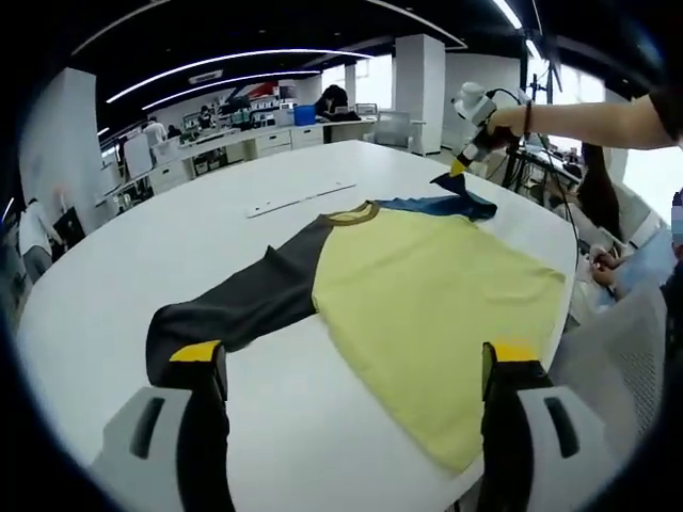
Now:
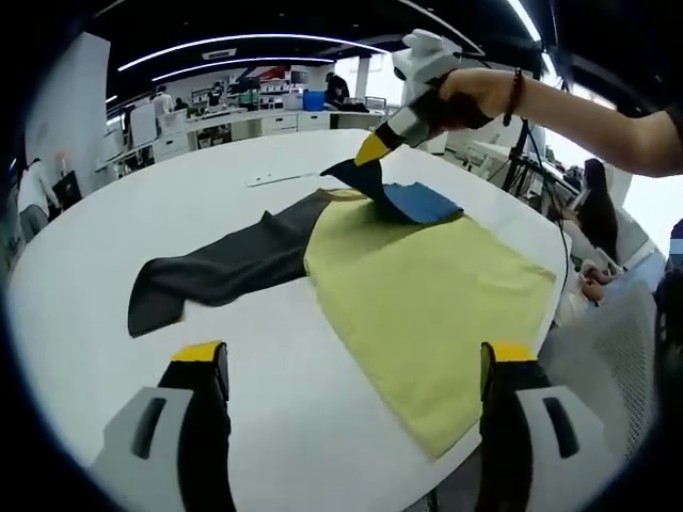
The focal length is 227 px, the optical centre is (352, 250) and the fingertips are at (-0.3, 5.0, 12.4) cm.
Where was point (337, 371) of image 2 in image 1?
[352, 403]
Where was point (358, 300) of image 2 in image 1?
[369, 332]
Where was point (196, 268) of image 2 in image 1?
[207, 314]
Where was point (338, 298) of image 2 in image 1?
[350, 332]
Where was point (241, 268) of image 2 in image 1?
[251, 311]
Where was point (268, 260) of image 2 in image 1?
[277, 300]
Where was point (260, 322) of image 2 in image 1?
[276, 365]
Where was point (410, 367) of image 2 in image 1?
[424, 393]
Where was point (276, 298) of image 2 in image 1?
[289, 338]
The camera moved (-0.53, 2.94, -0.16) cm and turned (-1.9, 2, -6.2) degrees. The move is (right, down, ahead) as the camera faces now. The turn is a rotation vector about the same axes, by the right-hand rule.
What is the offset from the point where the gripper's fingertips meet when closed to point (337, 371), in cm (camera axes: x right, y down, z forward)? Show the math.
Match in image 1: (352, 403)
Lens distortion: too large to triangulate
Estimated depth ≈ 17.7 cm
Right of the camera ≈ -1.2 cm
Down from the camera ≈ 10.5 cm
Offset = (right, down, depth) - fingertips = (-1.2, 10.5, 17.7) - (-0.3, 5.0, 12.4) = (-0.9, 5.5, 5.3) cm
Between the fingers? no
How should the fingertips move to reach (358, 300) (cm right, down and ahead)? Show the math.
Match in image 1: (369, 332)
Lens distortion: too large to triangulate
Estimated depth ≈ 23.9 cm
Right of the camera = (x - centre x) · depth / focal length = (358 - 352) · 23.9 / 227 = 0.6 cm
Down from the camera = (y - centre y) · depth / focal length = (300 - 250) · 23.9 / 227 = 5.3 cm
Offset = (right, down, depth) - fingertips = (0.6, 5.3, 23.9) - (-0.3, 5.0, 12.4) = (0.9, 0.3, 11.5) cm
Between the fingers? no
